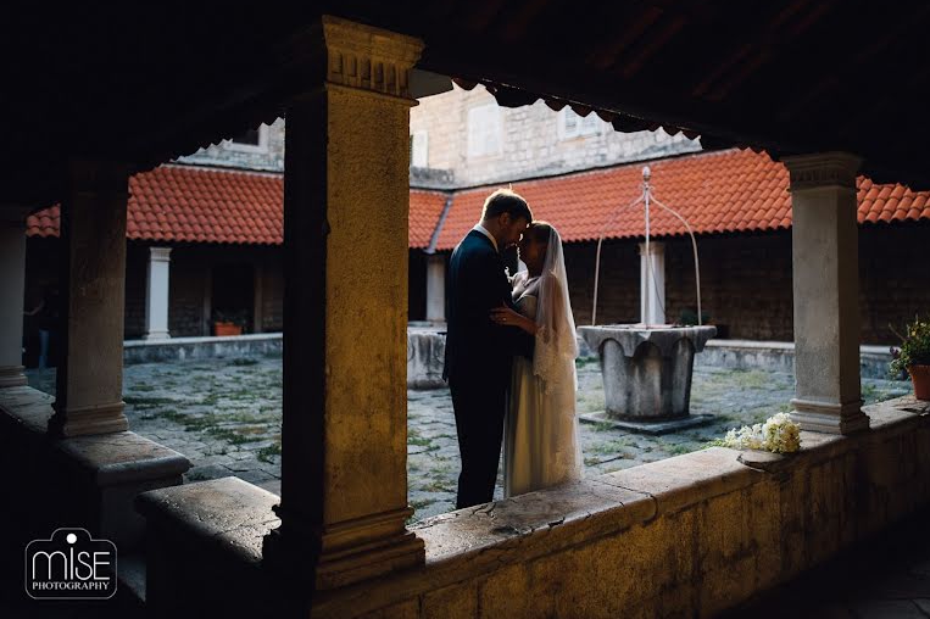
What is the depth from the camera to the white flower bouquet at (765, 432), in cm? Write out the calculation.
Opposite edges: (719, 442), (801, 442)
Physical size parallel to the image plane ≈ 43.2 cm
Apparent size = 801 - 719 = 82 px
Focal length ≈ 700 px
Distance = focal length * physical size / apparent size = 700 * 43.2 / 82 = 368.8 cm
